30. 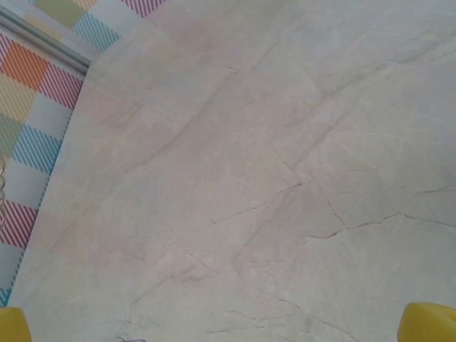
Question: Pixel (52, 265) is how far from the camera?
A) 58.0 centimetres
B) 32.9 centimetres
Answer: A) 58.0 centimetres

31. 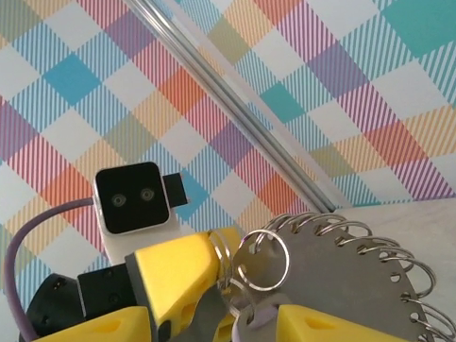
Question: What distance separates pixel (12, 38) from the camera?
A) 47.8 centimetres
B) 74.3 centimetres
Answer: B) 74.3 centimetres

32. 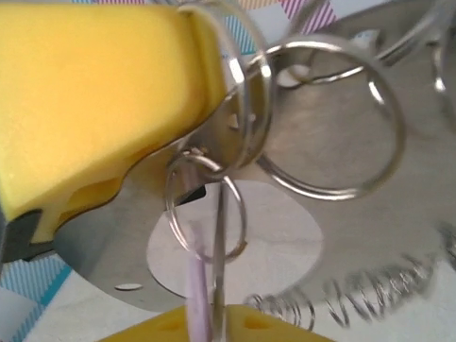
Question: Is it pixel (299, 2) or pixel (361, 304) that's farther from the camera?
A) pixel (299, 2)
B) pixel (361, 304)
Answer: A) pixel (299, 2)

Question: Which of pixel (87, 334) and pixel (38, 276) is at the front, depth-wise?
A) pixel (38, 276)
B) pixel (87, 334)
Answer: B) pixel (87, 334)

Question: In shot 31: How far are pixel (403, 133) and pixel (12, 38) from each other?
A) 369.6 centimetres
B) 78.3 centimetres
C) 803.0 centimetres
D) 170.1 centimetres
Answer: B) 78.3 centimetres

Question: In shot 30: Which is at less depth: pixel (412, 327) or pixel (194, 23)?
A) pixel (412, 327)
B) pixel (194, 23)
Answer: A) pixel (412, 327)

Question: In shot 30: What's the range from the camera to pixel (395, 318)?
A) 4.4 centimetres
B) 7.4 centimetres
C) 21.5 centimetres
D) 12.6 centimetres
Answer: C) 21.5 centimetres

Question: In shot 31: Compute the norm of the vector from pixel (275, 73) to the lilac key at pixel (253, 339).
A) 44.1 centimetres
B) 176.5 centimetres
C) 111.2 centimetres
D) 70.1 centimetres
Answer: D) 70.1 centimetres

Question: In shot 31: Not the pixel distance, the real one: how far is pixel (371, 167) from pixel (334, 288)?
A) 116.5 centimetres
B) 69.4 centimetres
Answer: B) 69.4 centimetres

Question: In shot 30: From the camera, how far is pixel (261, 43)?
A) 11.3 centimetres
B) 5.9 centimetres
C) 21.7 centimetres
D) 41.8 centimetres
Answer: D) 41.8 centimetres

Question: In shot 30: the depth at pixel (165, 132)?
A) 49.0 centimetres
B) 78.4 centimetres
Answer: A) 49.0 centimetres

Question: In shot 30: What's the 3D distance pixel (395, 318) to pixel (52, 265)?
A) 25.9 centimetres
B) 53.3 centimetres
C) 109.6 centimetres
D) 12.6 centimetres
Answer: B) 53.3 centimetres

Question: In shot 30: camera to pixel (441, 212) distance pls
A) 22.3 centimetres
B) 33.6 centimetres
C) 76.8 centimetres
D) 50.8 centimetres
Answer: A) 22.3 centimetres

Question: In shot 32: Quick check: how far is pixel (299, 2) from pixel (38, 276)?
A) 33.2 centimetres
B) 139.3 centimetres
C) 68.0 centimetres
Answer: C) 68.0 centimetres

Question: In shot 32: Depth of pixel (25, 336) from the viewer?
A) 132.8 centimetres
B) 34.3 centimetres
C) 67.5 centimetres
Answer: C) 67.5 centimetres

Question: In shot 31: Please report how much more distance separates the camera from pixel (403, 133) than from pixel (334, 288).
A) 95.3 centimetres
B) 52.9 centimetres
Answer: B) 52.9 centimetres

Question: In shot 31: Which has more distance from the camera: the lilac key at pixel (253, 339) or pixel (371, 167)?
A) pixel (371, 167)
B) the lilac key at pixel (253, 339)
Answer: A) pixel (371, 167)

